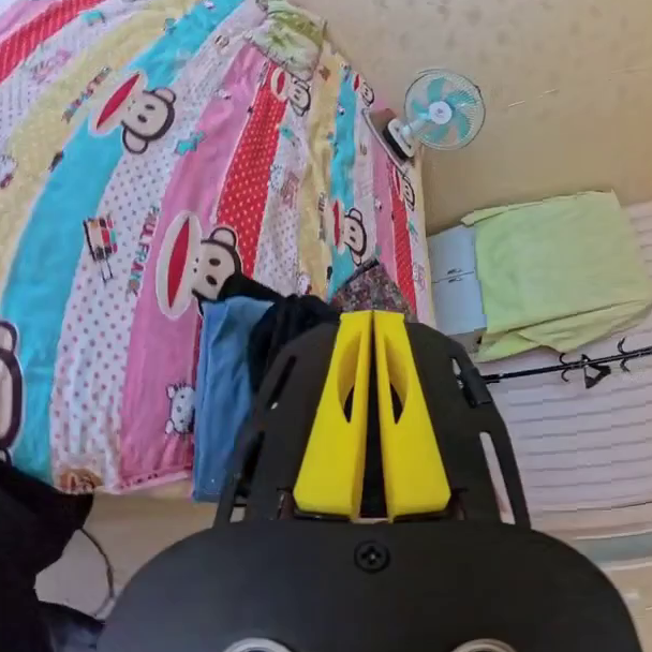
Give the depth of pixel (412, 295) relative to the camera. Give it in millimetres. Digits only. 1270
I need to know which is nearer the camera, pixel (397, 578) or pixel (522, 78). pixel (397, 578)
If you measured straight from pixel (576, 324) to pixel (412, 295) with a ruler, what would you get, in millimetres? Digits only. 1543
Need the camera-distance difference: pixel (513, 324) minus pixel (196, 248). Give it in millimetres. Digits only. 1414
